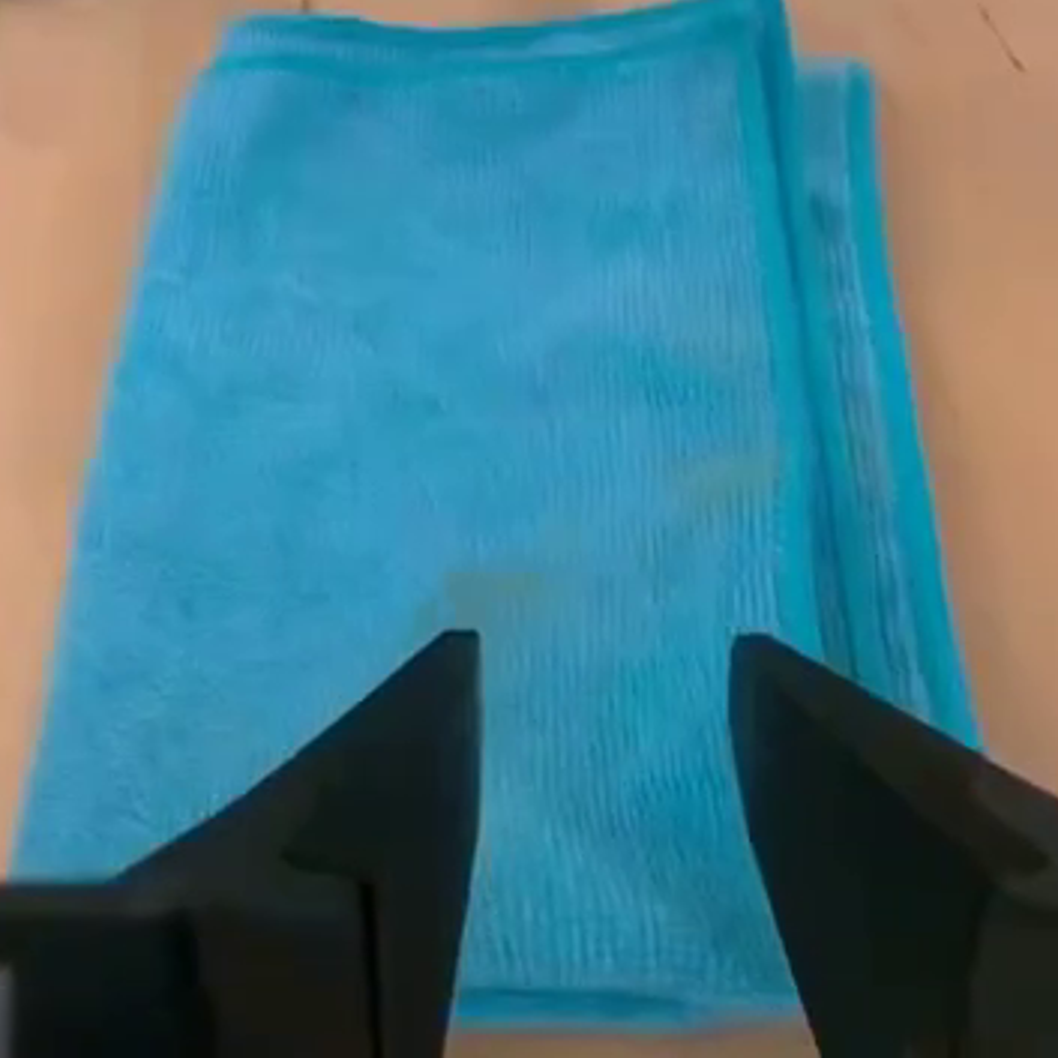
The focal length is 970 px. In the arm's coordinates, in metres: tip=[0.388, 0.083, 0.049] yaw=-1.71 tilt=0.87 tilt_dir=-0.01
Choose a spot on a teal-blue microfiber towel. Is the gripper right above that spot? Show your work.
Teal-blue microfiber towel: pixel (511, 394)
Spot straight below the gripper: (648, 772)
Offset right in the picture ≈ -0.022 m
Offset up in the picture ≈ 0.072 m
Picture right, in the arm's axes = (cos(yaw), sin(yaw)) = (cos(-1.71), sin(-1.71)) = (-0.139, -0.990)
Picture up, in the arm's axes = (-sin(yaw), cos(yaw)) = (0.990, -0.139)
Move = offset right × picture right + offset up × picture up = -0.022 × (-0.139, -0.990) + 0.072 × (0.990, -0.139) = (0.074, 0.012) m
Target = tip + move = (0.388, 0.083) + (0.074, 0.012) = (0.462, 0.095) m
Distance to move = √(0.074² + 0.012²) = 0.075 m
Lined up (within 0.02 m)? 0.075 ≥ 0.02, so no
